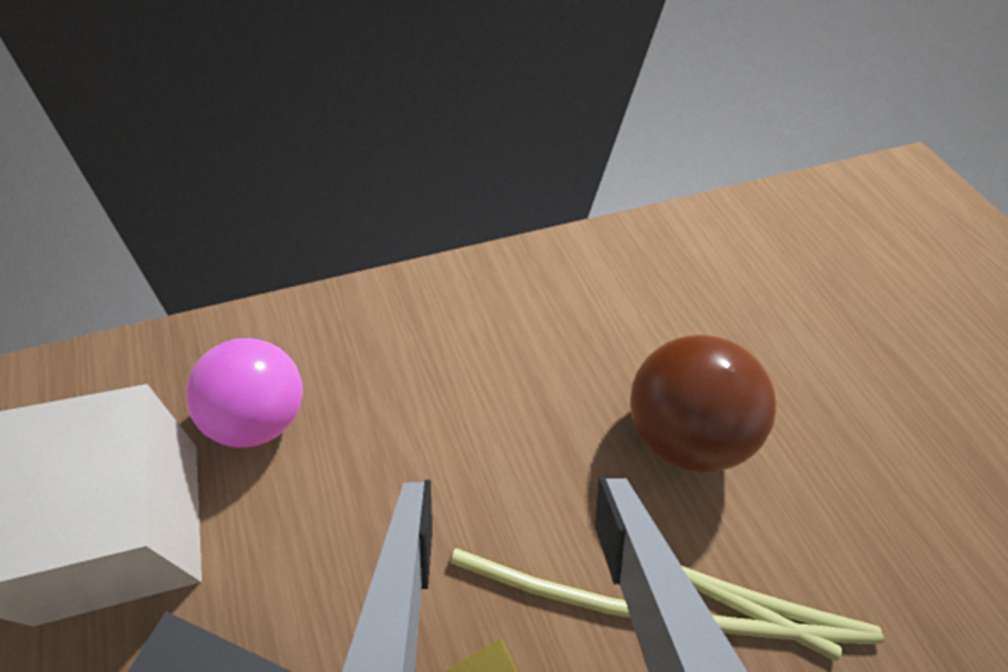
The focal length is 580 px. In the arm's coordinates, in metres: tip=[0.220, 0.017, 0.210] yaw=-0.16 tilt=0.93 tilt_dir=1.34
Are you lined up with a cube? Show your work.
Cube: pixel (67, 508)
Spot straight below the gripper: (470, 593)
Offset right in the picture ≈ -0.123 m
Offset up in the picture ≈ 0.016 m
Picture right, in the arm's axes = (cos(yaw), sin(yaw)) = (cos(-0.16), sin(-0.16)) = (0.987, -0.159)
Picture up, in the arm's axes = (-sin(yaw), cos(yaw)) = (0.159, 0.987)
Move = offset right · picture right + offset up · picture up = -0.123 · (0.987, -0.159) + 0.016 · (0.159, 0.987) = (-0.119, 0.035) m
New position = tip + move = (0.220, 0.017) + (-0.119, 0.035) = (0.101, 0.052) m
Length of the move = √((-0.119)² + 0.035²) = 0.124 m
Lined up (within 0.02 m)? 0.124 ≥ 0.02, so no
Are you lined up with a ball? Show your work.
Ball: pixel (703, 403)
Spot straight below the gripper: (470, 593)
Offset right in the picture ≈ 0.084 m
Offset up in the picture ≈ 0.056 m
Picture right, in the arm's axes = (cos(yaw), sin(yaw)) = (cos(-0.16), sin(-0.16)) = (0.987, -0.159)
Picture up, in the arm's axes = (-sin(yaw), cos(yaw)) = (0.159, 0.987)
Move = offset right · picture right + offset up · picture up = 0.084 · (0.987, -0.159) + 0.056 · (0.159, 0.987) = (0.092, 0.042) m
New position = tip + move = (0.220, 0.017) + (0.092, 0.042) = (0.312, 0.059) m
Length of the move = √(0.092² + 0.042²) = 0.101 m
Lined up (within 0.02 m)? 0.101 ≥ 0.02, so no
